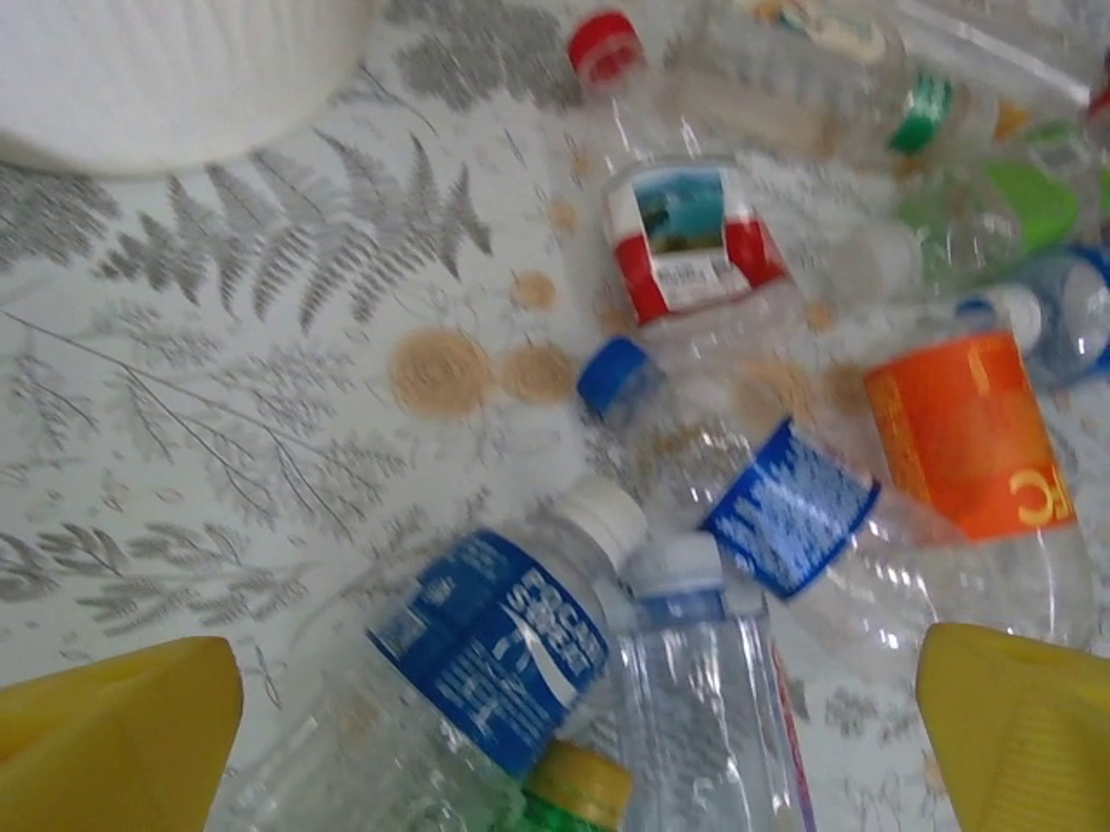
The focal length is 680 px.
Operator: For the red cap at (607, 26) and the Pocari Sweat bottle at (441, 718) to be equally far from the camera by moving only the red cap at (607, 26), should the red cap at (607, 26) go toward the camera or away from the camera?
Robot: toward the camera
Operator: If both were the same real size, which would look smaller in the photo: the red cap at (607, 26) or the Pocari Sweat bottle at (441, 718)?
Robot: the red cap
